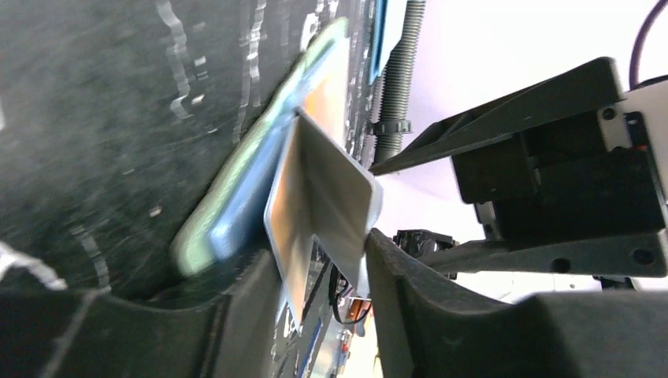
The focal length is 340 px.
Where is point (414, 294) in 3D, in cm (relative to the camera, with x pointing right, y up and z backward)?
(1.9, -2.2, -7.4)

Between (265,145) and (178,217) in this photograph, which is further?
(265,145)

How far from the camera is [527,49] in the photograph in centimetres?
62.0

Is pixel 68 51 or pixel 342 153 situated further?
pixel 342 153

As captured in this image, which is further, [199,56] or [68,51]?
[199,56]

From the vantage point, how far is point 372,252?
11.6cm

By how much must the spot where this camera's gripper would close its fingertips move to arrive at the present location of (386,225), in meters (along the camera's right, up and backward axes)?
(0.144, -0.063, -0.678)

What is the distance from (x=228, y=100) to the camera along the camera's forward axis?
9.9 centimetres

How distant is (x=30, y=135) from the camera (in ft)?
0.158

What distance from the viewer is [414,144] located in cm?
21.0

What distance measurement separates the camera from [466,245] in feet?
0.666

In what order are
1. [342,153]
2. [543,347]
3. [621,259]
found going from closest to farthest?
1. [543,347]
2. [342,153]
3. [621,259]

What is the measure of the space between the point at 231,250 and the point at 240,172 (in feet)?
0.080

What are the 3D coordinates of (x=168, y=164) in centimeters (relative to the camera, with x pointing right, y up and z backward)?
(-3.7, 0.6, -7.9)

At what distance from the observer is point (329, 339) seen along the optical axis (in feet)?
1.732

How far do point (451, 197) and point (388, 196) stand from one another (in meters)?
0.140

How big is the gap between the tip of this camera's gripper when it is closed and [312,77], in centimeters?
7.0

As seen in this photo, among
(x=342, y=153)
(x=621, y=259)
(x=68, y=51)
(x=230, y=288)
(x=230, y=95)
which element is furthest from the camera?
(x=621, y=259)

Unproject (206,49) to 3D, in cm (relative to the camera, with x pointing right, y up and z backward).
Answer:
(-3.0, 3.6, -8.4)

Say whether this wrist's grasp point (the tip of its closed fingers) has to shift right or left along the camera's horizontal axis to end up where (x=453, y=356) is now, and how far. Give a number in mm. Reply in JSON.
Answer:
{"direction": "right", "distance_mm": 21}

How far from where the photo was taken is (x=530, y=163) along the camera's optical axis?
194mm

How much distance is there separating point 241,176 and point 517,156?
0.166 metres

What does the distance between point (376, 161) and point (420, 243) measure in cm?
16.6

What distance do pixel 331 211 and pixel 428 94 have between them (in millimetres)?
613

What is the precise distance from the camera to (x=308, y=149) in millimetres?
145

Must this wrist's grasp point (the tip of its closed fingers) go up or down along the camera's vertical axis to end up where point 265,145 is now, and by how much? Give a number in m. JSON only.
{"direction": "up", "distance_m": 0.034}

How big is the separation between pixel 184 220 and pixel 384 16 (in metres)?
0.338
